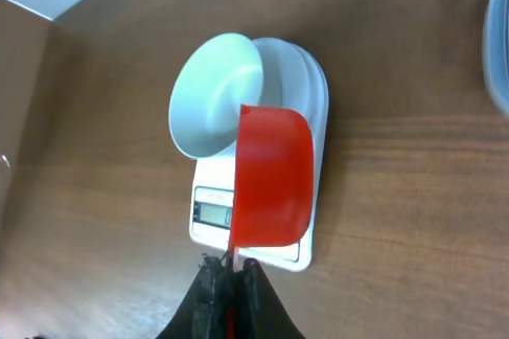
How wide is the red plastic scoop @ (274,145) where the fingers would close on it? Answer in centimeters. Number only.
2.3
